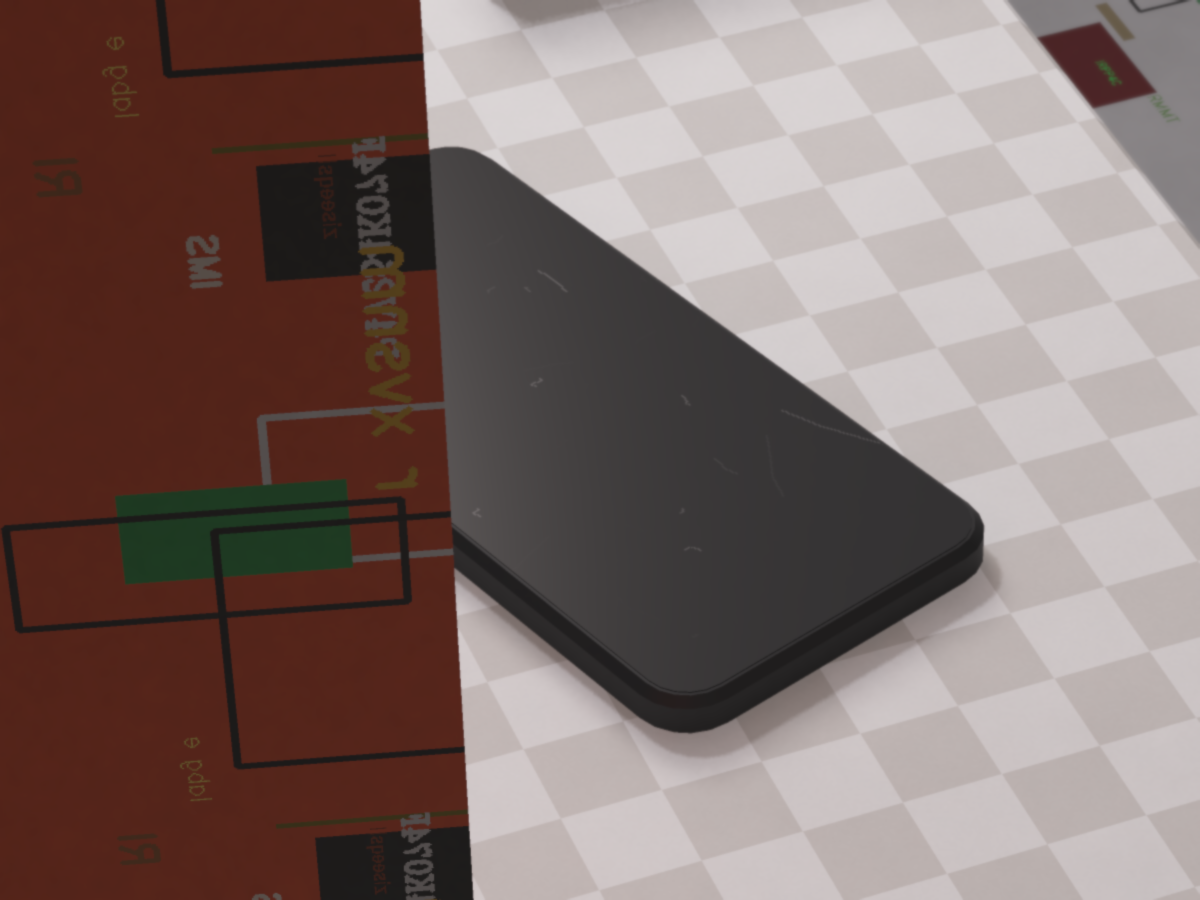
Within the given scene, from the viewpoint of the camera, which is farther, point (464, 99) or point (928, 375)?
point (464, 99)

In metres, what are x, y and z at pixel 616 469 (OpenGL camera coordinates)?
(0.003, -0.003, -0.776)

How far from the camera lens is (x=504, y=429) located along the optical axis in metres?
0.784

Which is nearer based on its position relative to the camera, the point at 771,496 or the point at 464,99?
the point at 771,496

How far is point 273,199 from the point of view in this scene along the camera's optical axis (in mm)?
405

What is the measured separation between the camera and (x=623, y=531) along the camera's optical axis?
0.764m

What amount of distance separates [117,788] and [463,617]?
316 mm

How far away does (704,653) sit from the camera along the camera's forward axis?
0.741 metres

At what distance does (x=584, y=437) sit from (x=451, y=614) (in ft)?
1.135

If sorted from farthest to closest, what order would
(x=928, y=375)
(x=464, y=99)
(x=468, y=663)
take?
1. (x=464, y=99)
2. (x=928, y=375)
3. (x=468, y=663)

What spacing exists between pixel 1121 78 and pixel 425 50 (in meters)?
1.547

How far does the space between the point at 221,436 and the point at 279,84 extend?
0.124 ft

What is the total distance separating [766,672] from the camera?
0.740 meters

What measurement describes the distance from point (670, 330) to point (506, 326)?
27 millimetres

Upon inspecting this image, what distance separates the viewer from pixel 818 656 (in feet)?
2.448

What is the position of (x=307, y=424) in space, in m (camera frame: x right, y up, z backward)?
(-0.026, 0.002, -0.421)

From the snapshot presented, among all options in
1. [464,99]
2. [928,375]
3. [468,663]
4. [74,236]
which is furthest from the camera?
[464,99]

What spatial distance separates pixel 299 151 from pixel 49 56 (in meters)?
0.023

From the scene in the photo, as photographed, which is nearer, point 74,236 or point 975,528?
point 74,236

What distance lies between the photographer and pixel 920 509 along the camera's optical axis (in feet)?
2.514

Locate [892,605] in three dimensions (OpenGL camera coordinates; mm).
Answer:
(46, -24, -752)

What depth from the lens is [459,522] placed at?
30.18 inches

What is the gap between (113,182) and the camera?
402 millimetres
